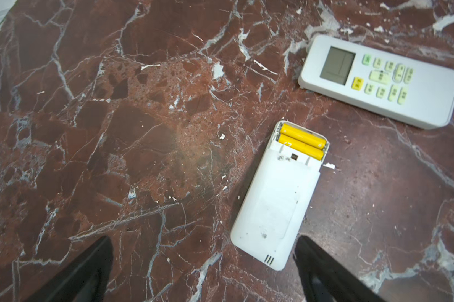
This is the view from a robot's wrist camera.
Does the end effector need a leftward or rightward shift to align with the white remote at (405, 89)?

right

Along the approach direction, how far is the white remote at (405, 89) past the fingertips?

113 millimetres

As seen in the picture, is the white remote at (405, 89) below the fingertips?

no

